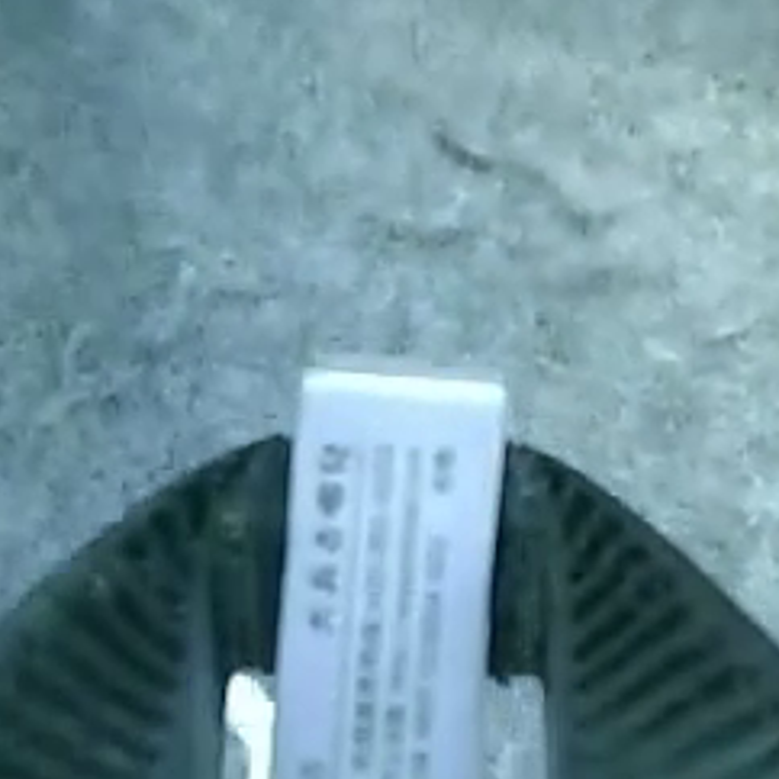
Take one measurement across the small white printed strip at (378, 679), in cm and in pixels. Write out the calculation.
Real size ≈ 1.6 cm
Edges: (280, 672), (482, 687)
Size in pixels = √((482 - 280)² + (687 - 672)²) = 203 px
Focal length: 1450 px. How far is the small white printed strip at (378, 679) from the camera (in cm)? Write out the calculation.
Depth = focal length × real size / size in pixels = 1450 × 1.6 / 203 = 11.4 cm
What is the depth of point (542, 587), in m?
0.12
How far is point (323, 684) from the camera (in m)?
0.12
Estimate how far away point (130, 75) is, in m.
0.23
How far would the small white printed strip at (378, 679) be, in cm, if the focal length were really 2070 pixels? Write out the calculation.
Depth = focal length × real size / size in pixels = 2070 × 1.6 / 203 = 16.3 cm
